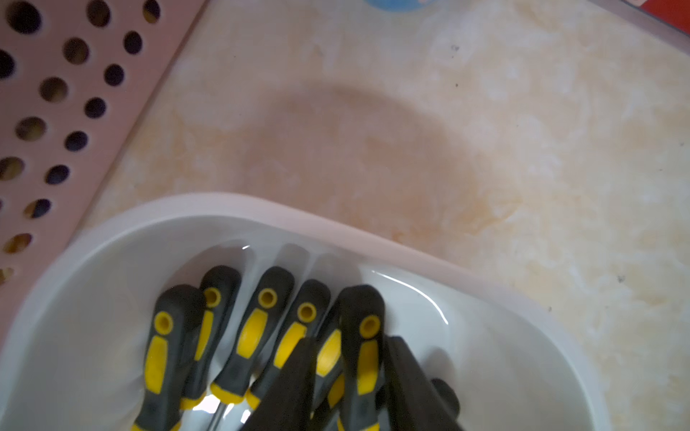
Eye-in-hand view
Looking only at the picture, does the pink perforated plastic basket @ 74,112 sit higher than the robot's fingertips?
yes
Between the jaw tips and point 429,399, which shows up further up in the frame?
the jaw tips
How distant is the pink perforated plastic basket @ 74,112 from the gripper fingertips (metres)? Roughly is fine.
0.14 m
